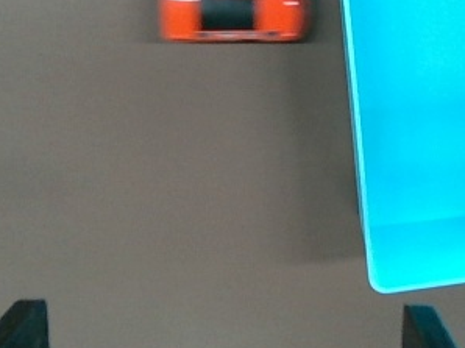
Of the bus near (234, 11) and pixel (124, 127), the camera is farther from pixel (124, 127).
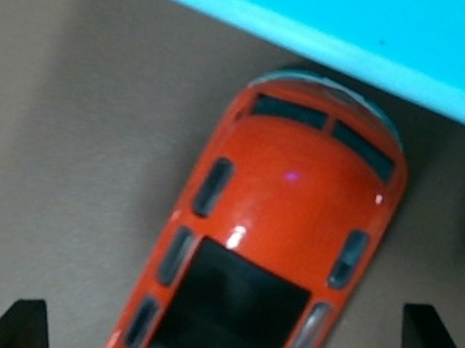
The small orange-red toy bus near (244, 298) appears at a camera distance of 14.3 centimetres.
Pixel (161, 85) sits 19.2 centimetres from the camera.
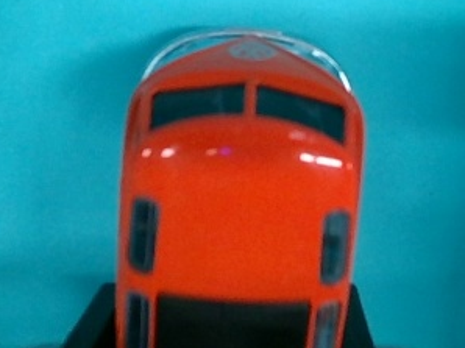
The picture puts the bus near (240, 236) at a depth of 10.5 centimetres.
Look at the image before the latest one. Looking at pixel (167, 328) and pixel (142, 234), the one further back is pixel (142, 234).
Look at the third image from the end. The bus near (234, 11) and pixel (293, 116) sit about 12.5 centimetres from each other.
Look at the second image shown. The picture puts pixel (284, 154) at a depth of 14.1 centimetres.
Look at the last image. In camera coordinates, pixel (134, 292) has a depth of 11.0 centimetres.
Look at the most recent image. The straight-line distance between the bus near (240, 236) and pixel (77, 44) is 7.2 centimetres.
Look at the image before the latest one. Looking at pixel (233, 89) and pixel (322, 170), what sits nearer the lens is pixel (322, 170).
